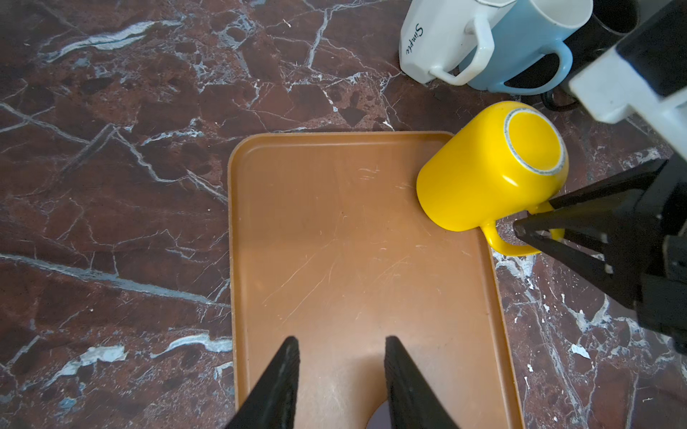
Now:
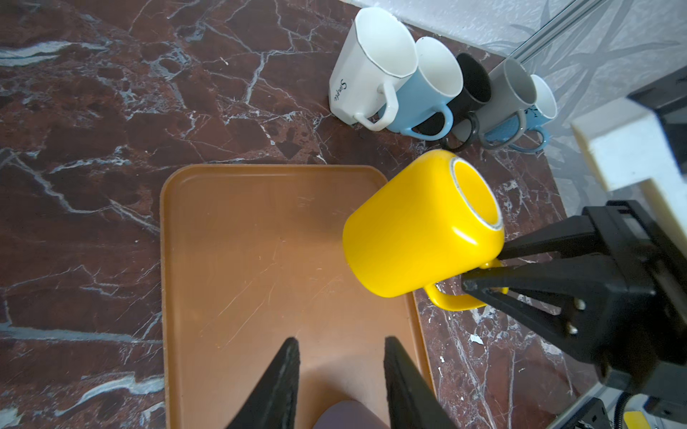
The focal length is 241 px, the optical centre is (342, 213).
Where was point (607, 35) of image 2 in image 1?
out of view
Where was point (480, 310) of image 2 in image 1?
[588, 316]
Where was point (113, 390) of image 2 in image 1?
[192, 343]
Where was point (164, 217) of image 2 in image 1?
[231, 187]
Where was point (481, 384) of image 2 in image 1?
[583, 406]
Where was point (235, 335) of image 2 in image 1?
[296, 309]
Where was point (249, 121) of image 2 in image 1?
[311, 87]
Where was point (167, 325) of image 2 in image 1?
[235, 292]
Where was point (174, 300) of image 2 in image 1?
[240, 268]
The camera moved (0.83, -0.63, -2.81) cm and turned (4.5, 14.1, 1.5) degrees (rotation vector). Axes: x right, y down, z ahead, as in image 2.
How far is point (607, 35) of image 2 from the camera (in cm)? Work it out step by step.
In image 1: out of view, so can't triangulate
Depth ≈ 54.2 cm
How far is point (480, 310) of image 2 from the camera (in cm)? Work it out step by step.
In image 1: (588, 316)
Lens distortion: small
Corrected for the turn = (588, 316) rotated by (-4.5, -14.1, -1.5) degrees = (497, 313)
Disparity in x = 497 − 480 = 17 px
Pixels from centre = 497 − 342 = 155 px
Depth = (focal length × move right − pixels from centre × move ahead) ÷ disparity = (241 × 0.83 − 155 × (-2.81)) ÷ 17 = (200.03 − (-435.55)) ÷ 17 = 635.58 ÷ 17 = 37.4 cm
